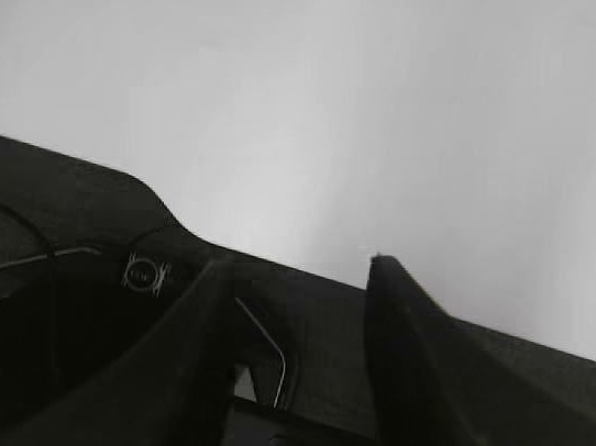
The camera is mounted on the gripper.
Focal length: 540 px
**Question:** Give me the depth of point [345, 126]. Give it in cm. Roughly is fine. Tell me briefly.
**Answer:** The estimated depth of point [345, 126] from the camera is 31 cm.

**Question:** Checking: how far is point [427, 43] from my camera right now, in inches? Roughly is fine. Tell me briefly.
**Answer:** The depth of point [427, 43] is 12 in.

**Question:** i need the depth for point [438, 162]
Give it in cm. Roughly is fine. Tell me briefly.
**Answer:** From the viewpoint of this photo, point [438, 162] is 30 cm away.

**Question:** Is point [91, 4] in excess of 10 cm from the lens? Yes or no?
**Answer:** yes

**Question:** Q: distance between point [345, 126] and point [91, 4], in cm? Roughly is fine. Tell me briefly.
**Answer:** As the crow flies, point [345, 126] to point [91, 4] is 17 cm.

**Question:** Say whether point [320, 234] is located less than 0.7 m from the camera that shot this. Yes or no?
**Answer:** yes

